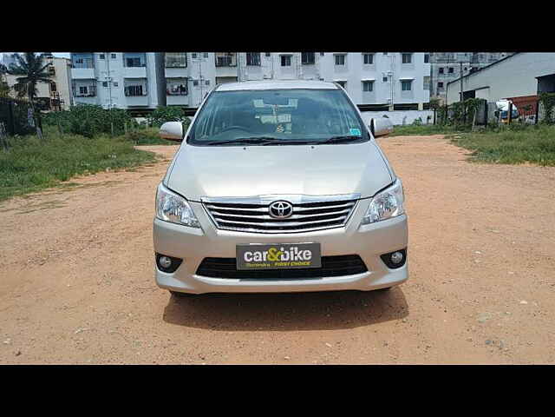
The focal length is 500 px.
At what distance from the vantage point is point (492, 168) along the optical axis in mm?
11148

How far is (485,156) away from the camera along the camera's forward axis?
43.6 ft

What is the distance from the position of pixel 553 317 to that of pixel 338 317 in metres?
1.46

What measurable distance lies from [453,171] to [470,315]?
309 inches

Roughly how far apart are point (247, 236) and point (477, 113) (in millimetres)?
28208

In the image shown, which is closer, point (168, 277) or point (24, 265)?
point (168, 277)

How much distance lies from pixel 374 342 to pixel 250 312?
0.94m

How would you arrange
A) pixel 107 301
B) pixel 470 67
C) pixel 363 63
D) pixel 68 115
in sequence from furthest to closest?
pixel 470 67, pixel 363 63, pixel 68 115, pixel 107 301

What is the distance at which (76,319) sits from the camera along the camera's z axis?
11.7 feet

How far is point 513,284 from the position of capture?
13.2 feet

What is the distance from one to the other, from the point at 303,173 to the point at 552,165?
987 centimetres

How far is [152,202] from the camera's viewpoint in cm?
789

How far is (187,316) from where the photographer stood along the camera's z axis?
3.56 meters

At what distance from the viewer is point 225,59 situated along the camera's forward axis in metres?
47.0

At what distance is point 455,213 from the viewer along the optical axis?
6547 mm

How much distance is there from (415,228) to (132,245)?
320 centimetres

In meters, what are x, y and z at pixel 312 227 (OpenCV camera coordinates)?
(0.22, 0.12, 3.13)

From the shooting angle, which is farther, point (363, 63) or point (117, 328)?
point (363, 63)

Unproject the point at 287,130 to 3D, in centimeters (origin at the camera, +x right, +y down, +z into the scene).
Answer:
(8, -65, 416)

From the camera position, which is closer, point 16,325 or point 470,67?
point 16,325

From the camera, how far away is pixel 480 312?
11.5 feet

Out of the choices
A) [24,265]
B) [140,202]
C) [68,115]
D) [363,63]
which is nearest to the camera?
[24,265]

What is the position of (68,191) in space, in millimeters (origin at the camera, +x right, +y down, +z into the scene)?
(-4045, -328, 9641)
